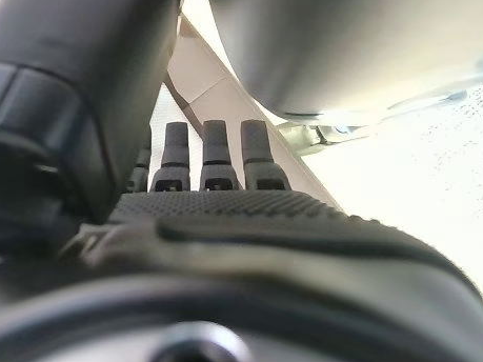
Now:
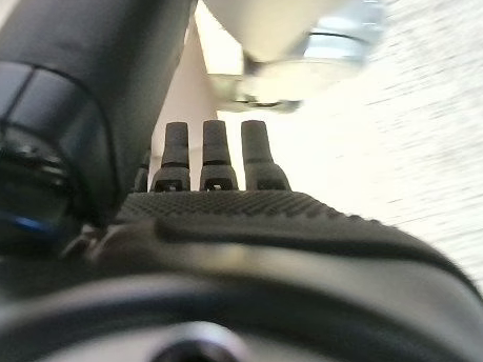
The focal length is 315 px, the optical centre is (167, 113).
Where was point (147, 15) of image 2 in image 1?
on the gripper
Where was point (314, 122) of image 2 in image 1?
[383, 126]
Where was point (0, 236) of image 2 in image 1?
on the gripper
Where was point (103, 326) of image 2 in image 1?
on the gripper
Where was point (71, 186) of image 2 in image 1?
on the gripper
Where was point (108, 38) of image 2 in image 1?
on the gripper
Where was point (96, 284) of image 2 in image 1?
on the gripper
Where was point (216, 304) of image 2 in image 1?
on the gripper
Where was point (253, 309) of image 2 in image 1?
on the gripper
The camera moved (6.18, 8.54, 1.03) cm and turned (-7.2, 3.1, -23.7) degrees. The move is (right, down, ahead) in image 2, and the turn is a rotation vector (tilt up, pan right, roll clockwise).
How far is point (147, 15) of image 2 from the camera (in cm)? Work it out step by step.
Same point in image 1: it moves with the camera, so can't triangulate
Estimated depth ≈ 6.7 cm
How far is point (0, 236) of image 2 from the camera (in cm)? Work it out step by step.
Same point in image 1: it moves with the camera, so can't triangulate
Estimated depth ≈ 5.0 cm
